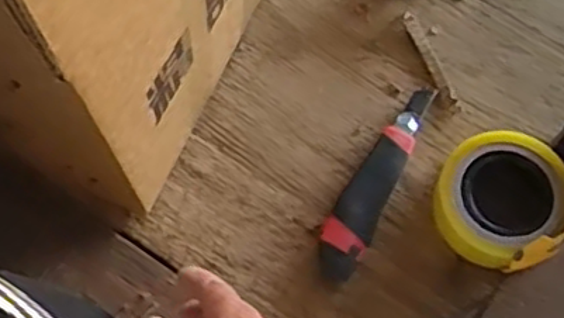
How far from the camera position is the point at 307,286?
681 millimetres

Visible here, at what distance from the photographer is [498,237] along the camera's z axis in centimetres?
66.0

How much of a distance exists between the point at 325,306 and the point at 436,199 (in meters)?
0.13

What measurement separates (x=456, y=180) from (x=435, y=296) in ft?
0.32

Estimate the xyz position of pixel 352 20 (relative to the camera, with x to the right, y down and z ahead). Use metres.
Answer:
(0.067, -0.132, 0.768)

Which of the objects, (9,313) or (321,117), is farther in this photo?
(321,117)

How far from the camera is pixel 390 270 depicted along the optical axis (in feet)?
2.25

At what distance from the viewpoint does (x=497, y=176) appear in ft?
2.19

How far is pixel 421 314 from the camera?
26.53 inches

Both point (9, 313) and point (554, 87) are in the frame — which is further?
point (554, 87)

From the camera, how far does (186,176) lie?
711 millimetres

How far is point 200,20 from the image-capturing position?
22.61 inches

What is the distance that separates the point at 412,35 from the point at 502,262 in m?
0.23

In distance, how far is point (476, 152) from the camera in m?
0.68

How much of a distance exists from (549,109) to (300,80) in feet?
0.73

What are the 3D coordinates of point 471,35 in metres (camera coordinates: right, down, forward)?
(0.178, -0.116, 0.762)

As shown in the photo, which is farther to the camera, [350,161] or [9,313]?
[350,161]

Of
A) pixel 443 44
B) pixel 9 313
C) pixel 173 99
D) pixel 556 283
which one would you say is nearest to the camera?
pixel 9 313

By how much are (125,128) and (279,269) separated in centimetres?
22.2

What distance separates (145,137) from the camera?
57.1 centimetres

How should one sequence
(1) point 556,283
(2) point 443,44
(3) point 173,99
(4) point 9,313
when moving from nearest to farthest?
(4) point 9,313, (3) point 173,99, (1) point 556,283, (2) point 443,44

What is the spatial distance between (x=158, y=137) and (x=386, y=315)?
0.785 ft

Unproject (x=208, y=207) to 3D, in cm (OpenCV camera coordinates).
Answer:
(-6.4, 4.2, 70.5)
